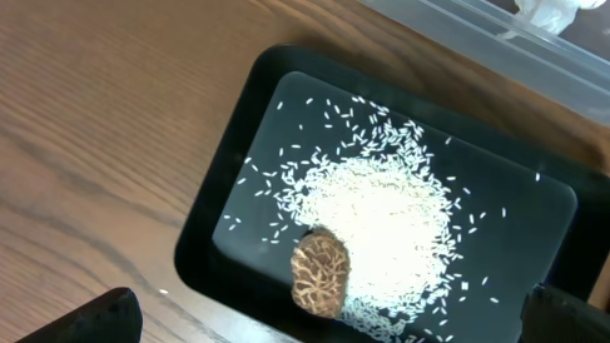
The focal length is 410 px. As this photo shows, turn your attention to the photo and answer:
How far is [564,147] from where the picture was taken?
11.65 inches

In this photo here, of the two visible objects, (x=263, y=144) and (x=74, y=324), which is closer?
(x=74, y=324)

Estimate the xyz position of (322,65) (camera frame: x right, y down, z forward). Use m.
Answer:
(0.014, -0.080, 0.305)

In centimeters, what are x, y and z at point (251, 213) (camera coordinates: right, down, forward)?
(-4.2, 3.3, 32.6)

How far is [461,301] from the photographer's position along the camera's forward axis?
0.303 m

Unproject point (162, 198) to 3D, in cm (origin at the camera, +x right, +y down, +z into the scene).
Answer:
(-11.6, 2.2, 34.1)

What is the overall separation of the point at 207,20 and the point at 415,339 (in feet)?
0.993

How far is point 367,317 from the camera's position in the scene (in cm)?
31.2

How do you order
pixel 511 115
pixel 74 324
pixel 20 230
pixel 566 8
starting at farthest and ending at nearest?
pixel 20 230
pixel 511 115
pixel 566 8
pixel 74 324

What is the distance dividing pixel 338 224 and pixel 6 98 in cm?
30.2

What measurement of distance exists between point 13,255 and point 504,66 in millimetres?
423

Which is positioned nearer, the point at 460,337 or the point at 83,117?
the point at 460,337

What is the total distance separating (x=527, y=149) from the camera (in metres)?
0.282

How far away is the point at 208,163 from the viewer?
335 millimetres

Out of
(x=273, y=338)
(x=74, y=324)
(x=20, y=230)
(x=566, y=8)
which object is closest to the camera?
(x=74, y=324)

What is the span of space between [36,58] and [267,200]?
0.768 ft

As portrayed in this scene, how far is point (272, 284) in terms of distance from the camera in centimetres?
32.3

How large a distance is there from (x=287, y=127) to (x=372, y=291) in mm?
143

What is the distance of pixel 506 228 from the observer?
298 mm

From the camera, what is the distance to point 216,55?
0.335 meters

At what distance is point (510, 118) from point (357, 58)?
12.7cm

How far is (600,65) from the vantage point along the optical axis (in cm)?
20.3
